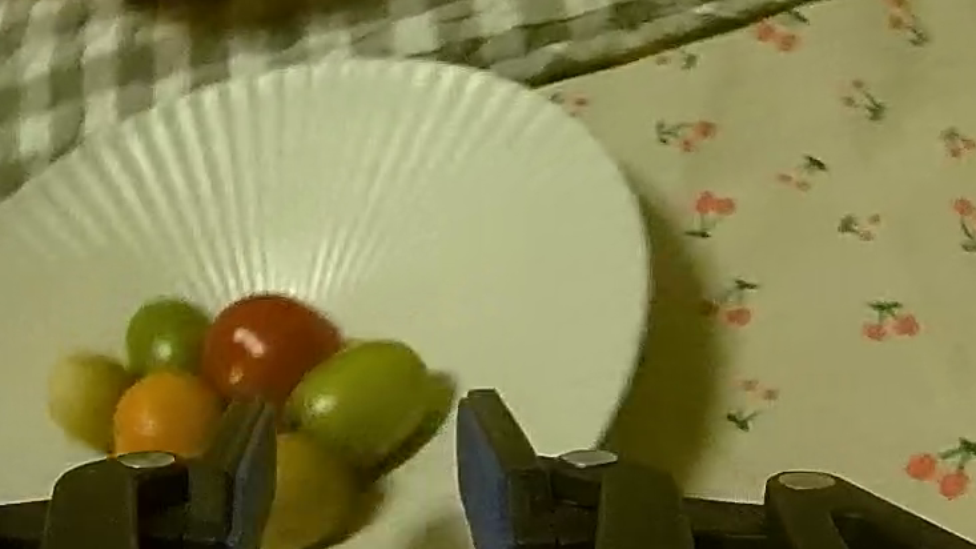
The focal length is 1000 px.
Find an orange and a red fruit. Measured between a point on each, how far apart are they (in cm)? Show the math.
Orange: pixel (165, 413), depth ≈ 22.3 cm
Red fruit: pixel (262, 348), depth ≈ 23.3 cm
Difference across the image ≈ 2.6 cm
Depth difference = 23.3 - 22.3 = 1.0 cm
Total distance = √(difference across the image² + depth difference²) = √(2.6² + 1.0²) = 2.8 cm
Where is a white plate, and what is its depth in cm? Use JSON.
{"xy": [440, 209], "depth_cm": 27.2}
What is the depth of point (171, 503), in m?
0.10
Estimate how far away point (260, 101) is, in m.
0.31
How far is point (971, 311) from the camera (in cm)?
20.4
